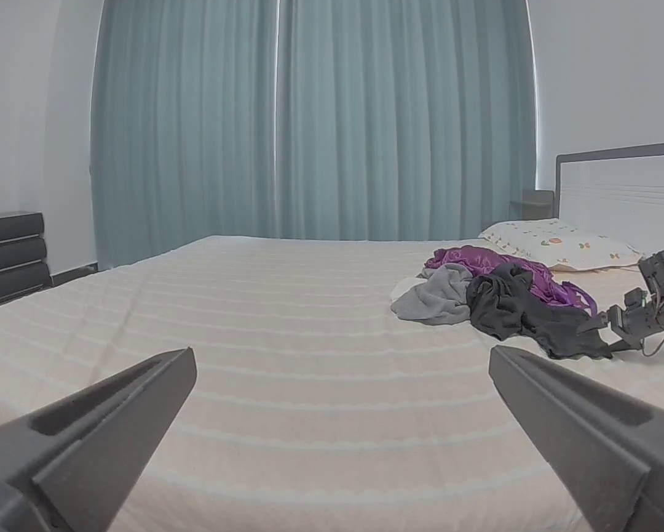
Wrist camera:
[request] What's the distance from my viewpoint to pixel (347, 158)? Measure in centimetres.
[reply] 186.1 cm.
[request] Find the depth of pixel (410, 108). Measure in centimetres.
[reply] 172.8 cm.
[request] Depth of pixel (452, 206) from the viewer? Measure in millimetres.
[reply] 1855 mm.
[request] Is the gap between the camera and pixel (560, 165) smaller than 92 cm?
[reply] No.
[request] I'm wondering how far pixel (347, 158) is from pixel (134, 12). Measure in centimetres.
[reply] 213.1 cm.
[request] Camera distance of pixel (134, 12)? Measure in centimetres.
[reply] 177.0 cm.
